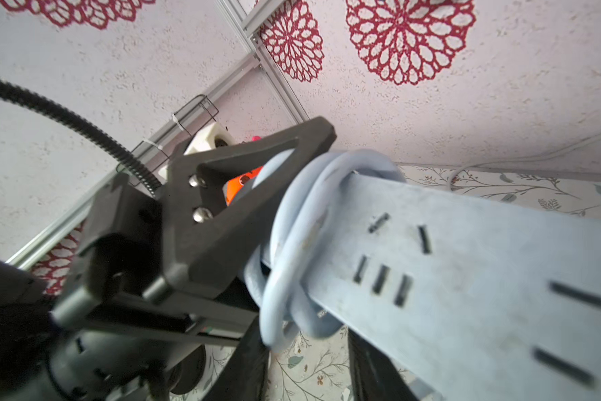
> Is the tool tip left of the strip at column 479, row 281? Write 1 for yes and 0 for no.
1
